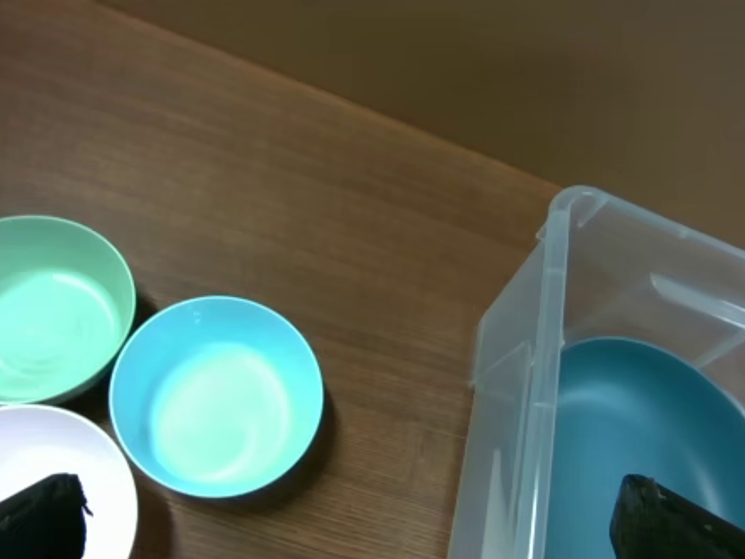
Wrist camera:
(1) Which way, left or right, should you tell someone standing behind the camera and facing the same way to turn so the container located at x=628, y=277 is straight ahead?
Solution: right
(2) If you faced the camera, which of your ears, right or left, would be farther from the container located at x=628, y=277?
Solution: right
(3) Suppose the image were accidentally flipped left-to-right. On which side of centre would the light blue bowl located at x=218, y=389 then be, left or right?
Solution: right
